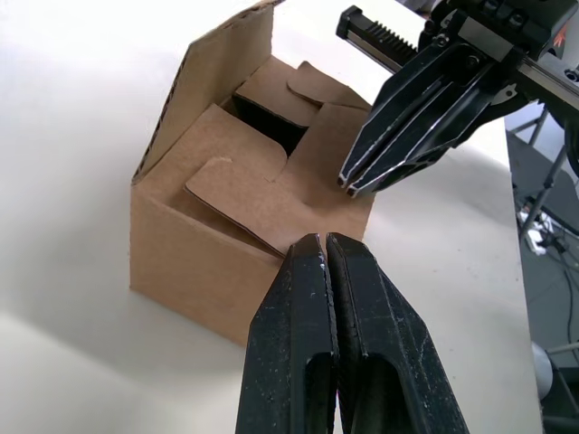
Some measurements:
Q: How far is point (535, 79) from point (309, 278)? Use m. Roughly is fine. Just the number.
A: 0.12
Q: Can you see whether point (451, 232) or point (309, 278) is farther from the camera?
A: point (451, 232)
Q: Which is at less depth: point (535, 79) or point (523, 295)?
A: point (535, 79)
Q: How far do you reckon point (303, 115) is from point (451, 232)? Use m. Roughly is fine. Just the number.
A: 0.15
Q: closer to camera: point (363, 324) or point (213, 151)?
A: point (363, 324)
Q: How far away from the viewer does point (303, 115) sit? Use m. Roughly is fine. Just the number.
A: 0.14
